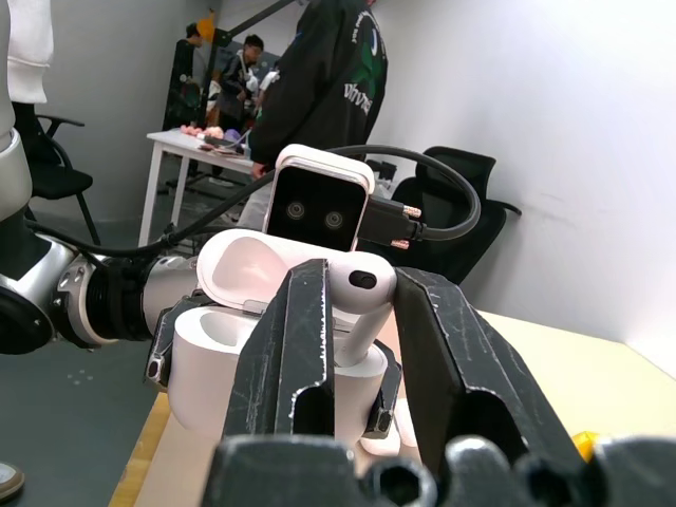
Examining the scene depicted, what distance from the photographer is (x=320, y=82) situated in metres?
1.09

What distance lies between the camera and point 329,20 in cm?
105.7

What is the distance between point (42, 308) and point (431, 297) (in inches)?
11.01

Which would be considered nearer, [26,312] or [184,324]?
[184,324]

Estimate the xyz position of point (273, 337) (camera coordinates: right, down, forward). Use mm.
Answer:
(-9, 13, 66)

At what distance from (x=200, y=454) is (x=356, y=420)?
230 mm

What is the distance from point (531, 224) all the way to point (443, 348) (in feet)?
4.00

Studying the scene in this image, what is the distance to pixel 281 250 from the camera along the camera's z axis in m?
0.12

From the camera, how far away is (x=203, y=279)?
4.56 inches

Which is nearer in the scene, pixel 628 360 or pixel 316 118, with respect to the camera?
pixel 628 360

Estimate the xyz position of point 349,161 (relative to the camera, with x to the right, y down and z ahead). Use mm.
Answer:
(7, -42, 193)

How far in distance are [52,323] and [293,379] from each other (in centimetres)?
28.1

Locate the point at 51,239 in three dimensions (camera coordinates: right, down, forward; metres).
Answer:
(-0.193, -0.009, 0.284)

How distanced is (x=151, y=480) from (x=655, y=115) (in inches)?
42.09

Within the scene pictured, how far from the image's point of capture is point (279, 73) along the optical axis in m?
1.11

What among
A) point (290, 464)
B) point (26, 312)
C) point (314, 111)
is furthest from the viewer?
point (314, 111)

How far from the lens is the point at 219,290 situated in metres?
0.12

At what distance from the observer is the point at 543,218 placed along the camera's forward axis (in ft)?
3.67

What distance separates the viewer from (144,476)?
0.865 feet

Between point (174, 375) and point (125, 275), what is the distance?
18.9 centimetres

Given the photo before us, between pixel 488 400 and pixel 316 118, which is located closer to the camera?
pixel 488 400

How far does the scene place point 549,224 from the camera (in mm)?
1090

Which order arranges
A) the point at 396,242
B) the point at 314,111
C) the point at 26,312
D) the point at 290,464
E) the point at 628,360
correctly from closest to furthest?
the point at 290,464
the point at 396,242
the point at 26,312
the point at 628,360
the point at 314,111
